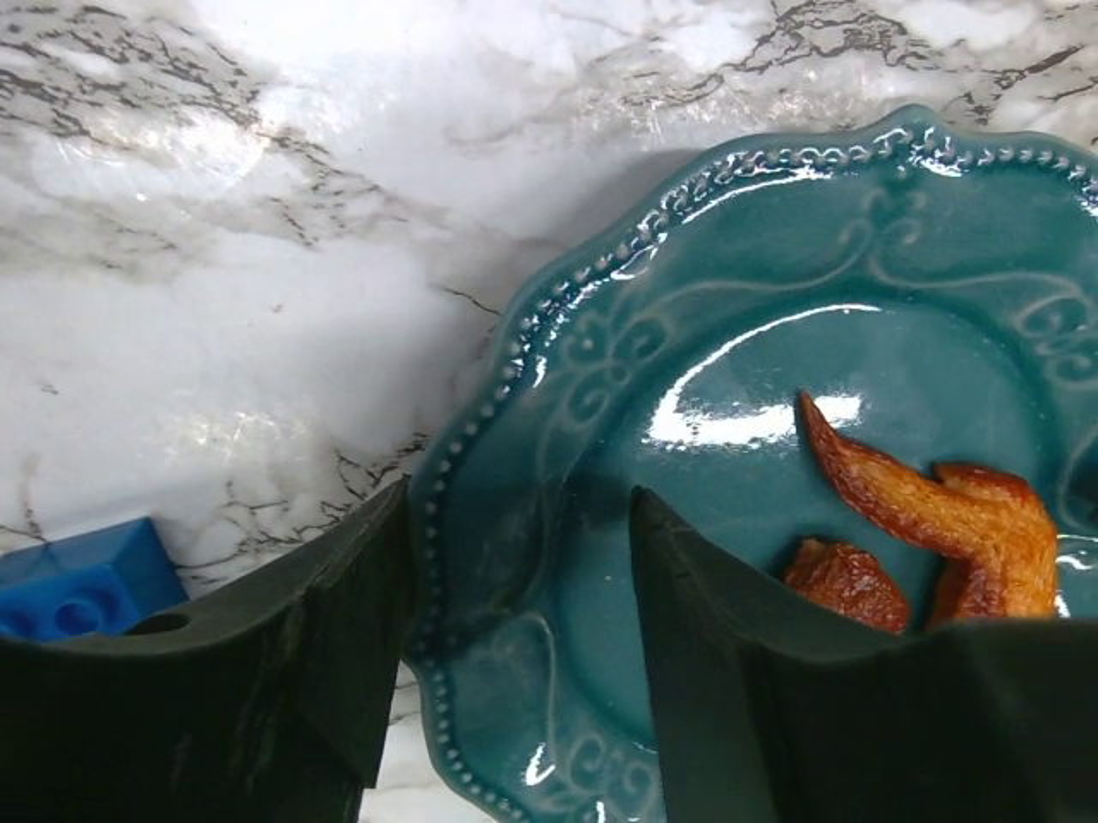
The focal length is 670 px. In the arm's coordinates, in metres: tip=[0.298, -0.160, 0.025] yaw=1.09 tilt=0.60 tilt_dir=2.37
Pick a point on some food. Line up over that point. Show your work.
Food: at (927, 516)
Going straight down, the gripper lands at: (524, 504)
Offset right in the image: about 0.092 m
Offset up in the image: about -0.006 m
Image right, in the arm's axes = (cos(yaw), sin(yaw)) = (cos(1.09), sin(1.09)) = (0.462, 0.887)
Image up, in the arm's axes = (-sin(yaw), cos(yaw)) = (-0.887, 0.462)
Move = offset right * image right + offset up * image up = 0.092 * (0.462, 0.887) + (-0.006) * (-0.887, 0.462) = (0.048, 0.079) m
Goal = tip + move = (0.298, -0.160) + (0.048, 0.079) = (0.346, -0.081) m
Length of the move = sqrt(0.048^2 + 0.079^2) = 0.092 m
Already lined up (within 0.02 m)? 0.092 >= 0.02, so no
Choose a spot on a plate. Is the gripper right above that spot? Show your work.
Plate: at (721, 343)
Going straight down, the gripper lands at: (524, 504)
Offset right in the image: about 0.043 m
Offset up in the image: about 0.035 m
Image right, in the arm's axes = (cos(yaw), sin(yaw)) = (cos(1.09), sin(1.09)) = (0.462, 0.887)
Image up, in the arm's axes = (-sin(yaw), cos(yaw)) = (-0.887, 0.462)
Move = offset right * image right + offset up * image up = 0.043 * (0.462, 0.887) + 0.035 * (-0.887, 0.462) = (-0.011, 0.054) m
Goal = tip + move = (0.298, -0.160) + (-0.011, 0.054) = (0.287, -0.106) m
Length of the move = sqrt((-0.011)^2 + 0.054^2) = 0.055 m
Lined up (within 0.02 m)? 0.055 >= 0.02, so no
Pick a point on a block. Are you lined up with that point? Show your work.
Block: at (78, 585)
Going straight down, the gripper lands at: (524, 504)
Offset right in the image: about -0.089 m
Offset up in the image: about -0.006 m
Image right, in the arm's axes = (cos(yaw), sin(yaw)) = (cos(1.09), sin(1.09)) = (0.462, 0.887)
Image up, in the arm's axes = (-sin(yaw), cos(yaw)) = (-0.887, 0.462)
Move = offset right * image right + offset up * image up = -0.089 * (0.462, 0.887) + (-0.006) * (-0.887, 0.462) = (-0.036, -0.082) m
Goal = tip + move = (0.298, -0.160) + (-0.036, -0.082) = (0.262, -0.242) m
Length of the move = sqrt((-0.036)^2 + (-0.082)^2) = 0.090 m
Lined up (within 0.02 m)? 0.090 >= 0.02, so no
